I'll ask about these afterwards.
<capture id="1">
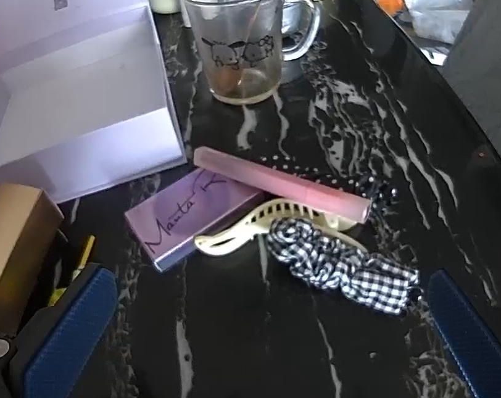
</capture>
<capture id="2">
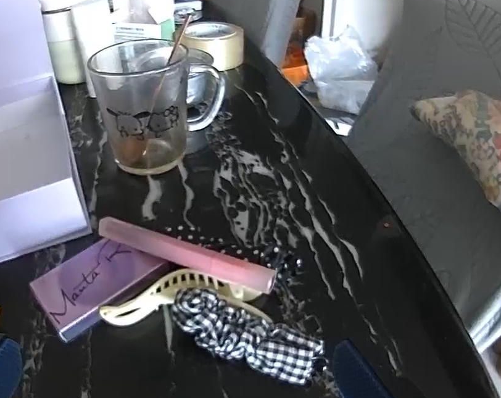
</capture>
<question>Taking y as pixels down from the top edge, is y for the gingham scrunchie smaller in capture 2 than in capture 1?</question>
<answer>no</answer>
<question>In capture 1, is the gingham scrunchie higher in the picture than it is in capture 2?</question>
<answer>yes</answer>
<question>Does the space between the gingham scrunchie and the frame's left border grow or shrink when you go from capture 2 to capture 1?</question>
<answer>grow</answer>
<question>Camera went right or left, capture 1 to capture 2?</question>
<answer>right</answer>
